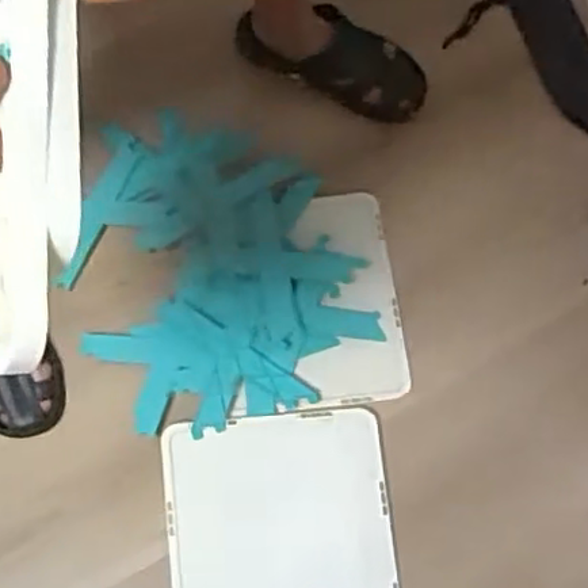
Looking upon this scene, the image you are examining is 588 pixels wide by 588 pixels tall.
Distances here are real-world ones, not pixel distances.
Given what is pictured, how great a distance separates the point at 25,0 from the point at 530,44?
38.59 inches

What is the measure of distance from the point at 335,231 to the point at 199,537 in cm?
38.4

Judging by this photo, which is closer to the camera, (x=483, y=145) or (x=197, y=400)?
(x=197, y=400)

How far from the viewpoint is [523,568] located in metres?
0.89

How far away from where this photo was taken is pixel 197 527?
2.792ft

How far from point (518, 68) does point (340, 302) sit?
1.288 feet

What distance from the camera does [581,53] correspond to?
1.10 meters

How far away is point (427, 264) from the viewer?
990 mm

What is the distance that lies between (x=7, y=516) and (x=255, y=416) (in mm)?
296

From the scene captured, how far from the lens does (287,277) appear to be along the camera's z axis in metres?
0.96

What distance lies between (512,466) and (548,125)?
1.363 ft

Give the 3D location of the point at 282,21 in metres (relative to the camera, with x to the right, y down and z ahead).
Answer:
(-0.015, -0.332, 1.064)

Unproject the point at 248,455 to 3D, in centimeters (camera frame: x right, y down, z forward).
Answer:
(-5.0, 17.7, 89.0)

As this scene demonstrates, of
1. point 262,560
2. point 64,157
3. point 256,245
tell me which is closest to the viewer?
point 64,157

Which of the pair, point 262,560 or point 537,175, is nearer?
point 262,560

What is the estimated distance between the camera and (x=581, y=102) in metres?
1.07

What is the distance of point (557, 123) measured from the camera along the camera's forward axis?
104.5cm

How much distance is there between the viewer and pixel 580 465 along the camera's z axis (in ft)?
3.01

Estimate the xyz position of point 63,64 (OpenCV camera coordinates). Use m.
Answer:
(-0.067, -0.066, 0.247)

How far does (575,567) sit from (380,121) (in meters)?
0.57

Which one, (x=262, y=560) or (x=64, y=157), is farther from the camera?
(x=262, y=560)

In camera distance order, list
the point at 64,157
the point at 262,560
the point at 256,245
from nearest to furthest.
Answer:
the point at 64,157 < the point at 262,560 < the point at 256,245

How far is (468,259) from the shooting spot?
0.99 meters
